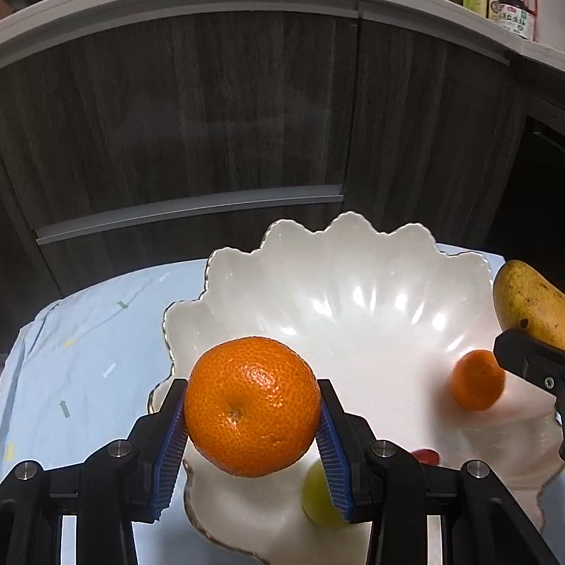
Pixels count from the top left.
How wide does the orange measure in m? 0.043 m
Out of the dark cabinets and the scalloped bowl, which one is the farther away? the dark cabinets
In this picture, how far from the camera is the orange in m? 0.090 m
